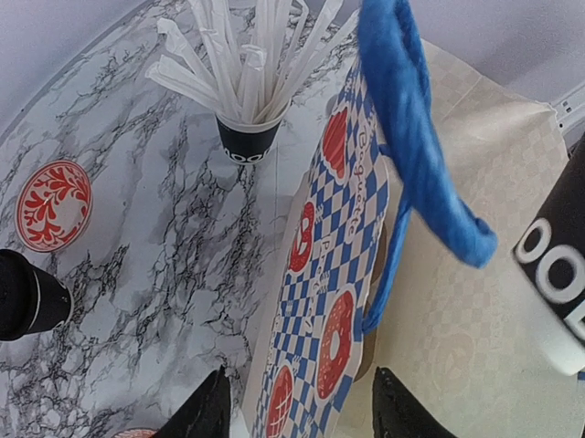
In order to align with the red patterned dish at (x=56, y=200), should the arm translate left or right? left
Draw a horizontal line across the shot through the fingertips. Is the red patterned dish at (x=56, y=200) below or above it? above
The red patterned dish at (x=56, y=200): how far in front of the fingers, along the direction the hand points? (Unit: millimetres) 238 millimetres
